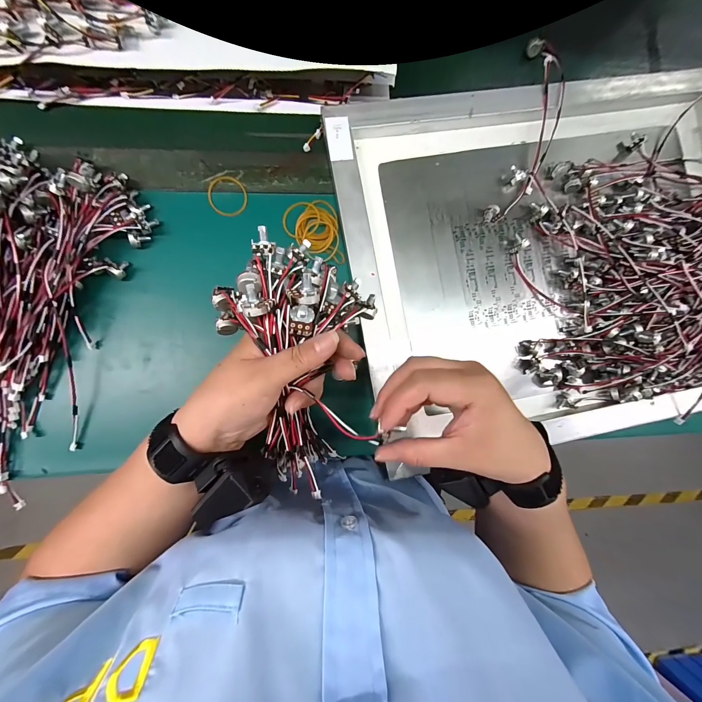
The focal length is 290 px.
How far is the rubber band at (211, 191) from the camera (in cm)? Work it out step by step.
Edges: (227, 174), (227, 217)
Real size ≈ 4.8 cm
Size in the image = 217 - 174 = 43 px
Depth = focal length * real size / size in the image = 290 * 4.8 / 43 = 32.4 cm
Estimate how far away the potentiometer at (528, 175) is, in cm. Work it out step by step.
Edges: (543, 39), (495, 224)
Real size ≈ 23.1 cm
Size in the image = sqrt((543 - 495)^2 + (224 - 39)^2) = 191 px
Depth = focal length * real size / size in the image = 290 * 23.1 / 191 = 35.1 cm
